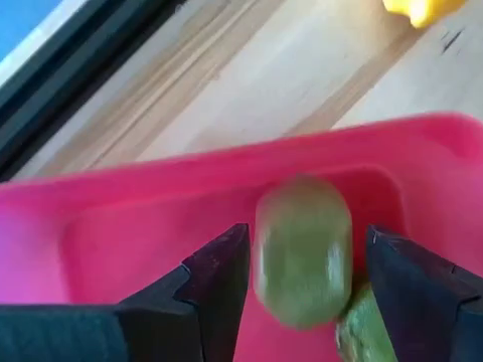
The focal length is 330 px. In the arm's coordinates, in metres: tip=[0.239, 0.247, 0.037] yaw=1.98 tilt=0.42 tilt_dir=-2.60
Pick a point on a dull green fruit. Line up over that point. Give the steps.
Dull green fruit: pixel (303, 251)
Where the gripper would land: (311, 239)
Offset right in the picture: about -0.003 m
Offset up in the picture: about -0.004 m
Picture right, in the arm's axes = (cos(yaw), sin(yaw)) = (cos(1.98), sin(1.98)) = (-0.398, 0.917)
Picture up, in the arm's axes = (-sin(yaw), cos(yaw)) = (-0.917, -0.398)
Move = offset right * picture right + offset up * picture up = -0.003 * (-0.398, 0.917) + (-0.004) * (-0.917, -0.398) = (0.005, -0.001) m
Goal = tip + move = (0.239, 0.247) + (0.005, -0.001) = (0.244, 0.246) m
Distance to move = sqrt(0.005^2 + (-0.001)^2) = 0.005 m
Already lined up (within 0.02 m)? 0.005 < 0.02, so yes
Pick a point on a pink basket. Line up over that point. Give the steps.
Pink basket: pixel (442, 161)
Where the gripper would land: (311, 239)
Offset right in the picture: about 0.062 m
Offset up in the picture: about 0.032 m
Picture right, in the arm's axes = (cos(yaw), sin(yaw)) = (cos(1.98), sin(1.98)) = (-0.398, 0.917)
Picture up, in the arm's axes = (-sin(yaw), cos(yaw)) = (-0.917, -0.398)
Move = offset right * picture right + offset up * picture up = 0.062 * (-0.398, 0.917) + 0.032 * (-0.917, -0.398) = (-0.054, 0.044) m
Goal = tip + move = (0.239, 0.247) + (-0.054, 0.044) = (0.185, 0.291) m
Distance to move = sqrt((-0.054)^2 + 0.044^2) = 0.070 m
Already lined up (within 0.02 m)? 0.070 >= 0.02, so no
